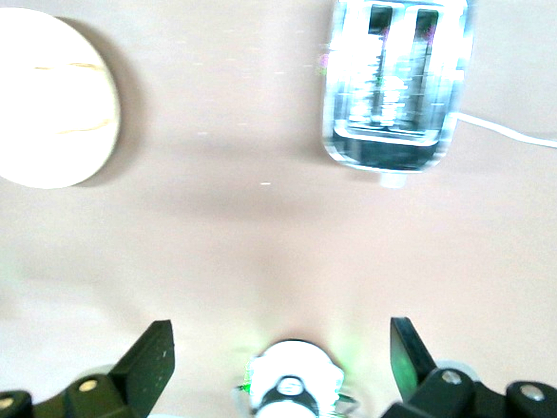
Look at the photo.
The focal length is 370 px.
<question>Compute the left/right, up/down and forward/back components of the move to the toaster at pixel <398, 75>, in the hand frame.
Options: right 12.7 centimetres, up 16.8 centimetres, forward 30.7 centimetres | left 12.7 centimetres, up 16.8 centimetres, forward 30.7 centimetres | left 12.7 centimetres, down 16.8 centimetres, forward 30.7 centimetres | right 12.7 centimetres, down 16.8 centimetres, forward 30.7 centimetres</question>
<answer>right 12.7 centimetres, up 16.8 centimetres, forward 30.7 centimetres</answer>
